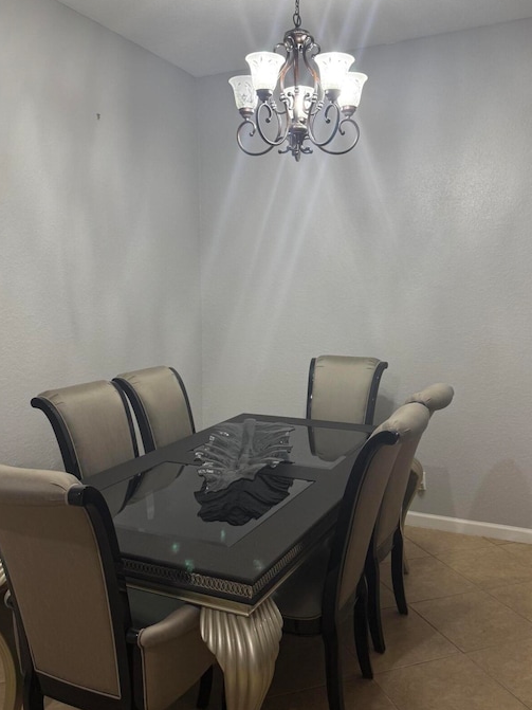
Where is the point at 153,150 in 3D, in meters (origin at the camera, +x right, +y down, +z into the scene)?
(-0.67, -1.23, 3.79)

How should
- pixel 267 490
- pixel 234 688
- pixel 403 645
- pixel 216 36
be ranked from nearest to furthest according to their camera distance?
pixel 234 688
pixel 267 490
pixel 403 645
pixel 216 36

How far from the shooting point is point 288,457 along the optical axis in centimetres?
252

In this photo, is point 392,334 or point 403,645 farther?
point 392,334

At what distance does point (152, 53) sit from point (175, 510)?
9.48 feet

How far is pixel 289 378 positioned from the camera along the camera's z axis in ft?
13.4

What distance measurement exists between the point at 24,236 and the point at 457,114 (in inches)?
92.6

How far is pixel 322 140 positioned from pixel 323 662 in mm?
2874

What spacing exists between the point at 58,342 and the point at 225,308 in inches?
52.2

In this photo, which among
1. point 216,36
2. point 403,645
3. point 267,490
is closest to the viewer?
point 267,490

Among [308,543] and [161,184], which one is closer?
[308,543]

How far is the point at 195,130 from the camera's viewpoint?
13.7ft

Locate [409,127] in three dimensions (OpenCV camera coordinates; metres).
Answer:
(0.82, -1.29, 3.58)

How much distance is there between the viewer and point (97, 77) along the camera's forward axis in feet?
10.9

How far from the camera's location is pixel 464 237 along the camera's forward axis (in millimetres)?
3499

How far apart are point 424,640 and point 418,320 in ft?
5.63

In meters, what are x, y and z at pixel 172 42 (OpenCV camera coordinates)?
(-0.53, -1.78, 3.56)

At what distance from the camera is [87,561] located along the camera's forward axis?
148 centimetres

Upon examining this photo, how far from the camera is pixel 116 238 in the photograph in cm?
351

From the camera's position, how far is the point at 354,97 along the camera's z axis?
7.87 feet

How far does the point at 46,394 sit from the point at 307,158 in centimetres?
222

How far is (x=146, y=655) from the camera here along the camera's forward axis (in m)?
1.55

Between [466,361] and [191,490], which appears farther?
[466,361]
